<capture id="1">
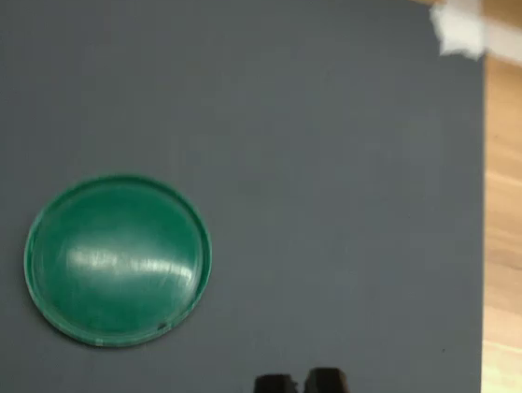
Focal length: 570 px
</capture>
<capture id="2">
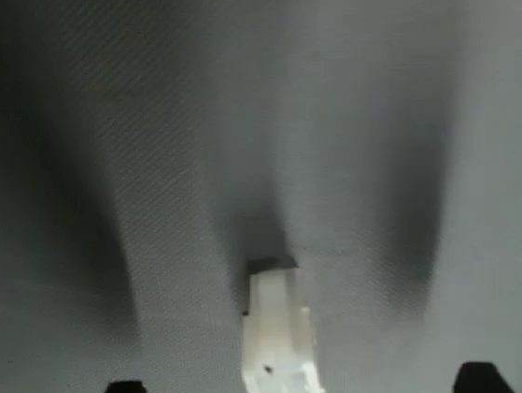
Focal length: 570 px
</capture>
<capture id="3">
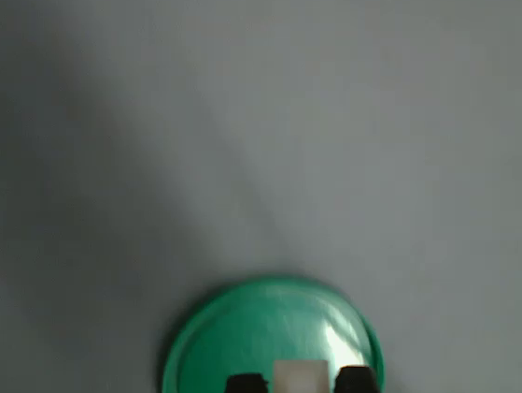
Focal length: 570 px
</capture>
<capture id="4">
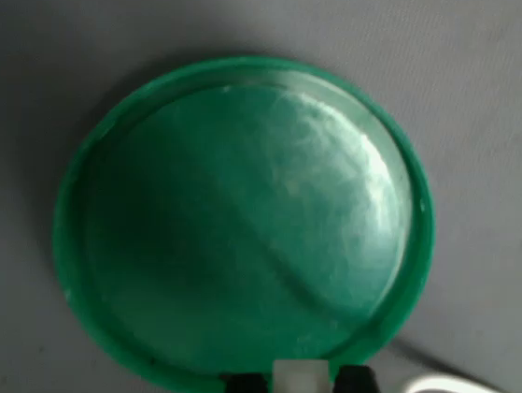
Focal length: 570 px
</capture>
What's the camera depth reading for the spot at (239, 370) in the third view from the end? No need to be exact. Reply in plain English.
About 0.13 meters.
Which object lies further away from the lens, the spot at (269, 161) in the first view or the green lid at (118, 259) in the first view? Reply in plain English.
Looks like the spot at (269, 161) in the first view.
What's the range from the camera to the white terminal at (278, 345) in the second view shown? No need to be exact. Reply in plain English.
0.09 meters, roughly.
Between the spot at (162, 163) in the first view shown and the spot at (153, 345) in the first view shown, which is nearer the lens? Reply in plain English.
The spot at (153, 345) in the first view shown is nearer the lens.
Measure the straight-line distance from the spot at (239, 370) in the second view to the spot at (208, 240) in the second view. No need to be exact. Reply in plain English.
It comes to 0.04 meters.
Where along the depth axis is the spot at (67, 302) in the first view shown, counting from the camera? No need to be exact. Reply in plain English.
0.27 meters.
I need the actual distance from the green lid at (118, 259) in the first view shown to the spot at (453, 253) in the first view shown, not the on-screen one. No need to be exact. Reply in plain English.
~0.19 meters
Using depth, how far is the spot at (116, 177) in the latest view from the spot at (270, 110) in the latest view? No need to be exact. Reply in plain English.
The distance is about 0.04 meters.
